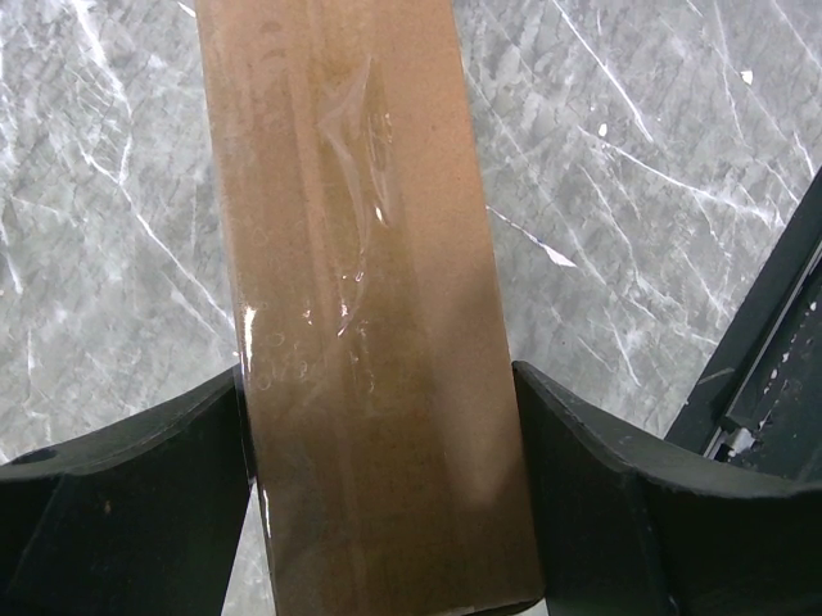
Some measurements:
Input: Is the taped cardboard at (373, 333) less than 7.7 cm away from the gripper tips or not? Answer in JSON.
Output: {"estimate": true}
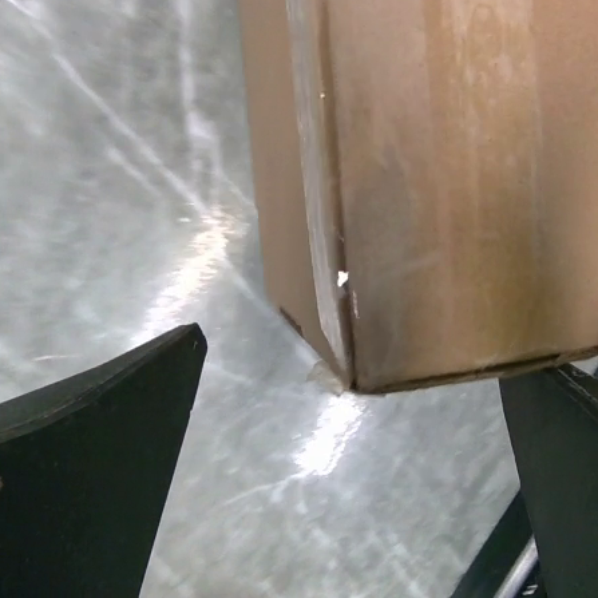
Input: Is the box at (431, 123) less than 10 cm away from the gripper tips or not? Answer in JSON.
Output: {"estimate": true}
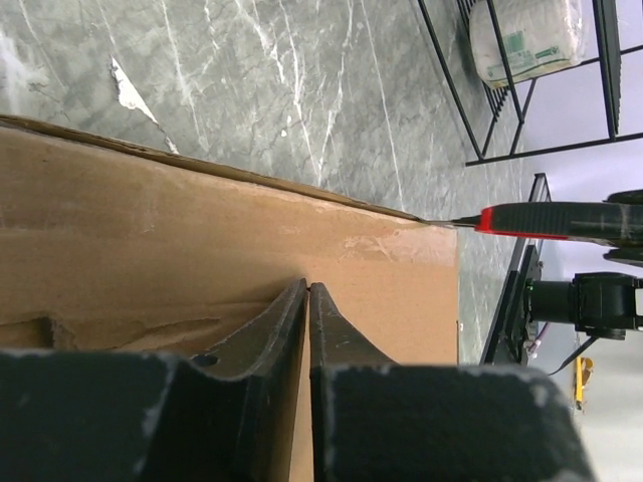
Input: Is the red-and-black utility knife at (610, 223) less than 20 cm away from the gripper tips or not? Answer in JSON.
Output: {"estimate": true}
